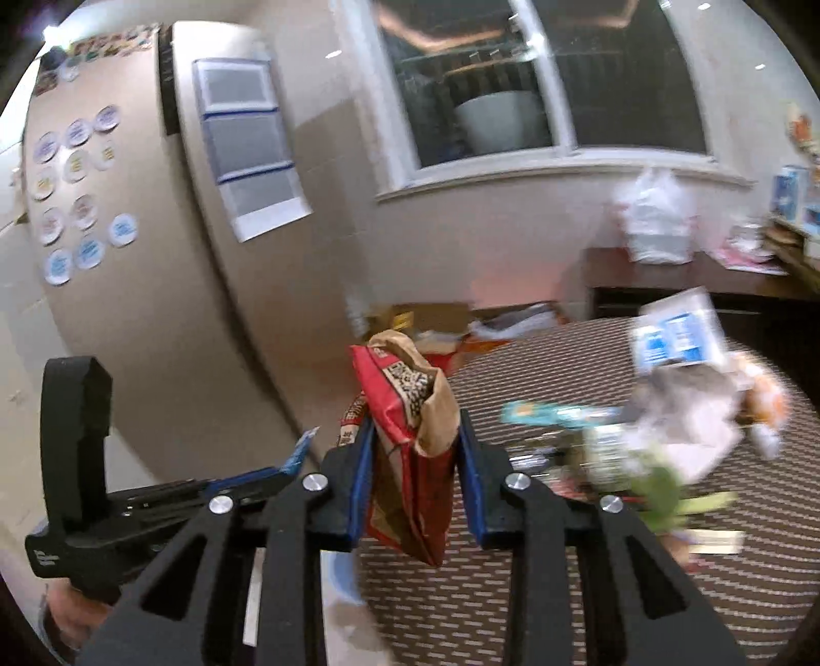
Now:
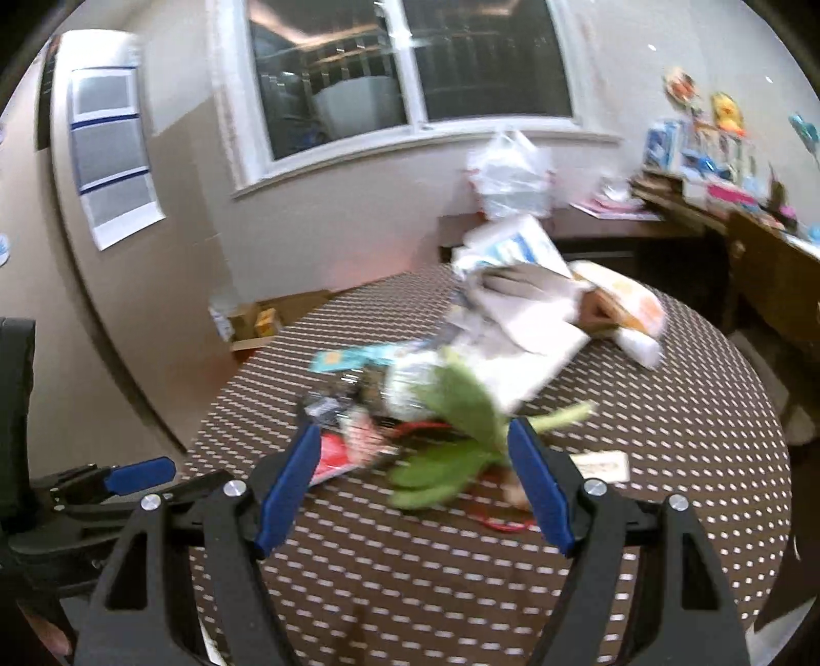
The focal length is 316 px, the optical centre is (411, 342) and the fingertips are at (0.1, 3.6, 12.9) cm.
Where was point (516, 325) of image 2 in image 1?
[694, 417]
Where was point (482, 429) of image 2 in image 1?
[667, 509]
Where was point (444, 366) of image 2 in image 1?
[657, 466]
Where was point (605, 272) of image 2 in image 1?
[752, 366]
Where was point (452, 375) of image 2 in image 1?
[663, 472]
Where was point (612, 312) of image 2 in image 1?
[752, 405]
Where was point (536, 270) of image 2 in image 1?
[711, 370]
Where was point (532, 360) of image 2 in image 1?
[703, 450]
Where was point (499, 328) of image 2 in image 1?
[680, 416]
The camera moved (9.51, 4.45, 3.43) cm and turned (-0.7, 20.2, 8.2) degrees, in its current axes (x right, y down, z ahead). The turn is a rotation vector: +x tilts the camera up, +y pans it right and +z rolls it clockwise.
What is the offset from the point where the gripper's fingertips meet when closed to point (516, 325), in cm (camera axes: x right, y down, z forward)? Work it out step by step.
Same point in image 1: (694, 417)
Lens distortion: too large to triangulate
Estimated depth ≈ 21.9 cm
Right of the camera ≈ 7.6 cm
Down from the camera ≈ -1.2 cm
From the fingertips = (right, down, depth) - fingertips = (7.6, -1.2, 21.9) - (0.1, 3.6, 12.9) = (7.5, -4.8, 9.0) cm
Between the fingers? no
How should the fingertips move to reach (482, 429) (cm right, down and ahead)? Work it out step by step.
Same point in image 1: (667, 509)
Lens distortion: too large to triangulate
Estimated depth ≈ 16.5 cm
Right of the camera ≈ 3.9 cm
Down from the camera ≈ 4.8 cm
From the fingertips = (right, down, depth) - fingertips = (3.9, 4.8, 16.5) - (0.1, 3.6, 12.9) = (3.8, 1.2, 3.6) cm
Between the fingers? no
